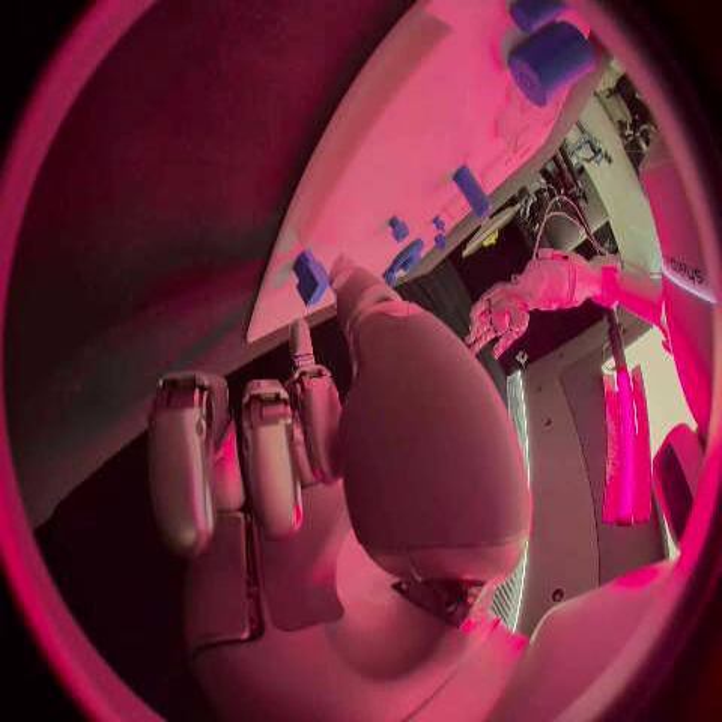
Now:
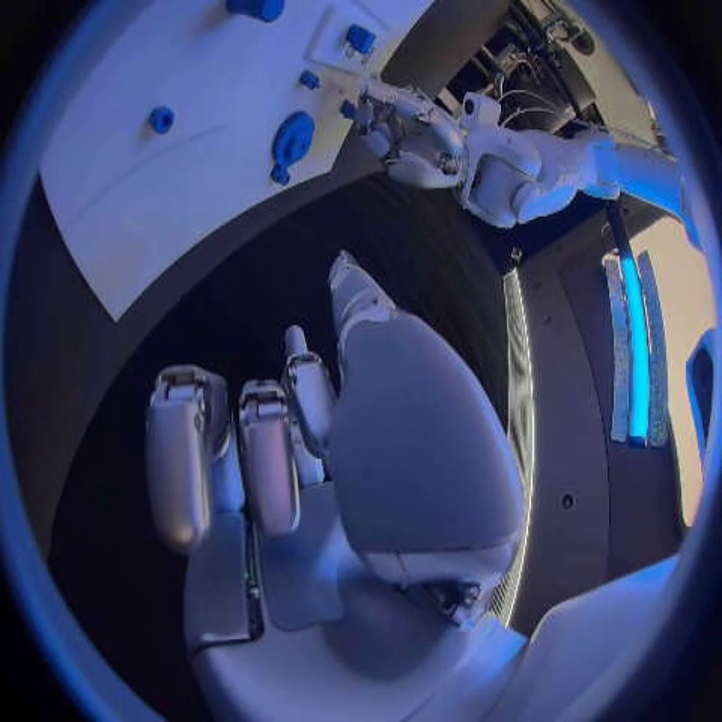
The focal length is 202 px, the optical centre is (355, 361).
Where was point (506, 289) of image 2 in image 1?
[509, 389]
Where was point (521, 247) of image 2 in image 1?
[526, 351]
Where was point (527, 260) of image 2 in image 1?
[531, 365]
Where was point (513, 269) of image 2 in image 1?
[518, 372]
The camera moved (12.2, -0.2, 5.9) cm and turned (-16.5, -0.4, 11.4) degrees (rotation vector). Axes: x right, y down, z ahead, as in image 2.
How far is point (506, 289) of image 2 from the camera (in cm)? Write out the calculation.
Same point in image 1: (509, 389)
Lens distortion: too large to triangulate
Depth by eye ≈ 205.6 cm
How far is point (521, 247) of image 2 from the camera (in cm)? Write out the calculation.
Same point in image 1: (526, 351)
Lens distortion: too large to triangulate
Depth by eye ≈ 193.8 cm
